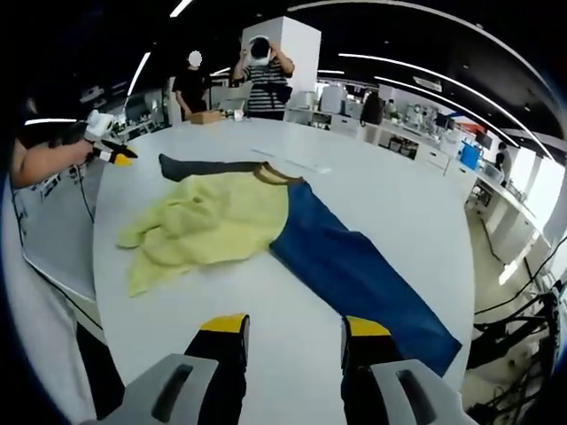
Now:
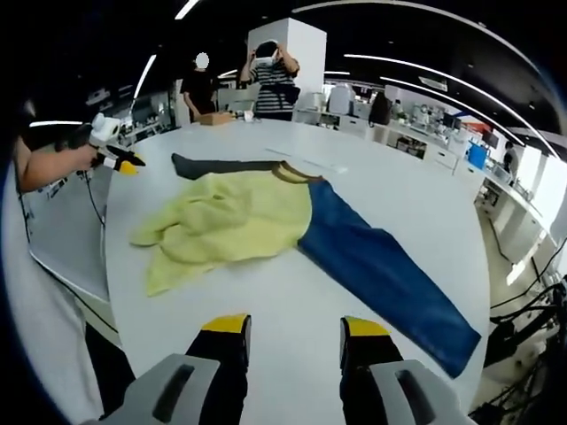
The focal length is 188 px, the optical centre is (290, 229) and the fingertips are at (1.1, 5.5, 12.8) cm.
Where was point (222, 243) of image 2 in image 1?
[197, 246]
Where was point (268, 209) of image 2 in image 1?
[246, 211]
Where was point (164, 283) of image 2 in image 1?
[144, 284]
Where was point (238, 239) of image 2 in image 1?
[214, 242]
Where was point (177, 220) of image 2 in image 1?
[158, 223]
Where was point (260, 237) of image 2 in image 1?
[235, 240]
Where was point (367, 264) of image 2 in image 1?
[339, 268]
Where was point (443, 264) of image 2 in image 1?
[424, 267]
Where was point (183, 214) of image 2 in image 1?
[163, 217]
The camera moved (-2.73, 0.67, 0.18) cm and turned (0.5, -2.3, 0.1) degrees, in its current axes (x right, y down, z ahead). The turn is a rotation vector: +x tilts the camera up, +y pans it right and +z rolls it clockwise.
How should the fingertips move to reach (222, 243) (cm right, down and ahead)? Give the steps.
Match in image 1: (197, 246)
Lens distortion: too large to triangulate
Depth ~ 22.7 cm
Right of the camera ~ -8.6 cm
Down from the camera ~ 1.7 cm
Offset = (right, down, depth) - fingertips = (-8.6, 1.7, 22.7) - (1.1, 5.5, 12.8) = (-9.7, -3.8, 9.9) cm
If I closed now, would that point be between the fingertips? no
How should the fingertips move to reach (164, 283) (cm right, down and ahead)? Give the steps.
Match in image 1: (144, 284)
Lens distortion: too large to triangulate
Depth ~ 19.7 cm
Right of the camera ~ -16.3 cm
Down from the camera ~ 6.9 cm
Offset = (right, down, depth) - fingertips = (-16.3, 6.9, 19.7) - (1.1, 5.5, 12.8) = (-17.4, 1.4, 6.9) cm
If I closed now, would that point be between the fingertips? no
